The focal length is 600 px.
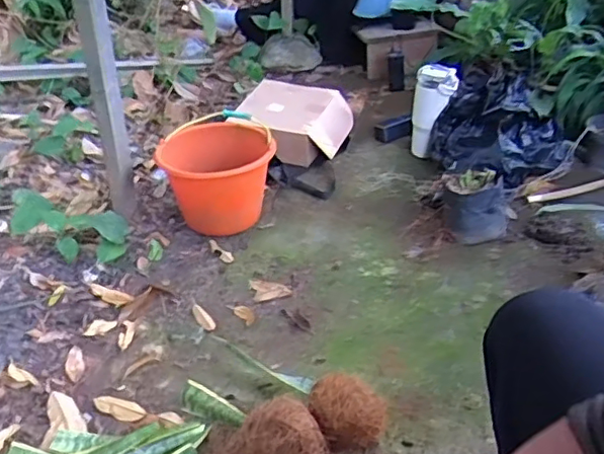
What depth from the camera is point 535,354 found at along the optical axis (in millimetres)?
588

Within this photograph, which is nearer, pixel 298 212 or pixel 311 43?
pixel 298 212

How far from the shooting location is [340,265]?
1264 millimetres

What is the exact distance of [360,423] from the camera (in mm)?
863

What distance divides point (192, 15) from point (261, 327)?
1824mm

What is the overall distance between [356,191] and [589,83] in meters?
0.613

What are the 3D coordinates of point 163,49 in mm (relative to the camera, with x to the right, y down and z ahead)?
(-480, -615, 2080)

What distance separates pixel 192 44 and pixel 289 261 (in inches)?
48.29

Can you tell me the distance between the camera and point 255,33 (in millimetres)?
2111

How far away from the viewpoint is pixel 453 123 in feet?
4.819

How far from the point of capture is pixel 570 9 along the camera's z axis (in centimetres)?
177.7

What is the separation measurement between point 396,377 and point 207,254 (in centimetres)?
52.3

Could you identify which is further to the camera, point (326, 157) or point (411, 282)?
point (326, 157)

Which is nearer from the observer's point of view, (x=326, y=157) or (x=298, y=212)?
(x=298, y=212)

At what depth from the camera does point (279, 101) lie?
65.28 inches

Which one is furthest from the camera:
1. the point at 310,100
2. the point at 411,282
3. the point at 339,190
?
the point at 310,100

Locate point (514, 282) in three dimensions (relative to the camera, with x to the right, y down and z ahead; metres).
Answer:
(0.412, 0.107, 1.166)

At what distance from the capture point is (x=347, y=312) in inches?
45.25

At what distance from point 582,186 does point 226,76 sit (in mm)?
1211

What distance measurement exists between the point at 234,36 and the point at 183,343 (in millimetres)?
1618

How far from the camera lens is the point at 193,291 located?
122.1cm

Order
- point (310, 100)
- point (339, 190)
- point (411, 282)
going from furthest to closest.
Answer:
point (310, 100)
point (339, 190)
point (411, 282)

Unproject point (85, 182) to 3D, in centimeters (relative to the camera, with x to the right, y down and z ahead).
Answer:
(-55.3, -11.2, 153.4)
